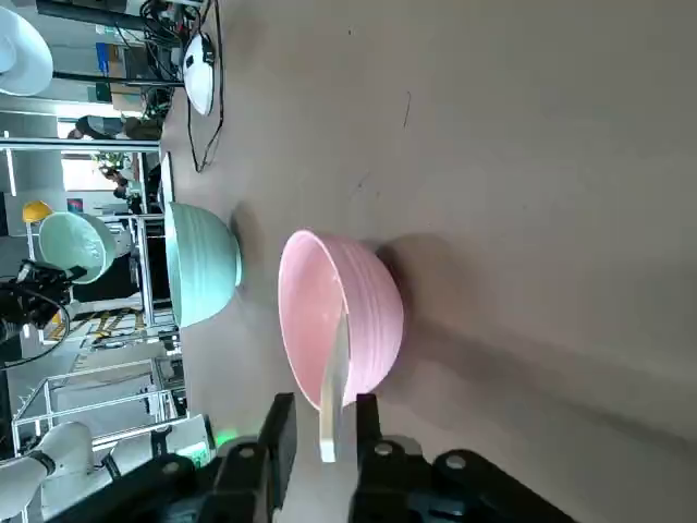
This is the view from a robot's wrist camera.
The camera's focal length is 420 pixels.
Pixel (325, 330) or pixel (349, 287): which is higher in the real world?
Pixel (349, 287)

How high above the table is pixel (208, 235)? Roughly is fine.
5 cm

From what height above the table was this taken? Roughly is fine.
16 cm

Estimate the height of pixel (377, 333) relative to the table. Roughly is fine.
4 cm

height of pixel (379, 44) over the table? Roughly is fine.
0 cm

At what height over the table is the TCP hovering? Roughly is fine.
10 cm

